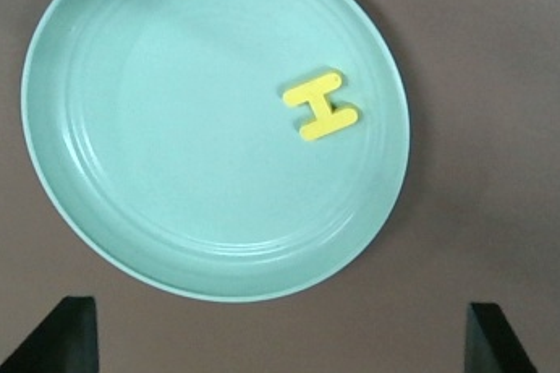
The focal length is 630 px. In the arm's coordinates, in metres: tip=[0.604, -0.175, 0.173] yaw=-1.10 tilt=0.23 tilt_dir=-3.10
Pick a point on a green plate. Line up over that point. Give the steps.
Green plate: at (172, 153)
Where the gripper would land: (333, 121)
Gap right in the image ≈ -0.090 m
Gap up in the image ≈ -0.024 m
Image right, in the arm's axes = (cos(yaw), sin(yaw)) = (cos(-1.10), sin(-1.10)) = (0.454, -0.891)
Image up, in the arm's axes = (-sin(yaw), cos(yaw)) = (0.891, 0.454)
Move = gap right * image right + gap up * image up = -0.090 * (0.454, -0.891) + (-0.024) * (0.891, 0.454) = (-0.062, 0.069) m
Target = tip + move = (0.604, -0.175) + (-0.062, 0.069) = (0.542, -0.106) m
Length of the move = sqrt((-0.062)^2 + 0.069^2) = 0.093 m
Lined up before moving (within 0.02 m)? 0.093 >= 0.02, so no
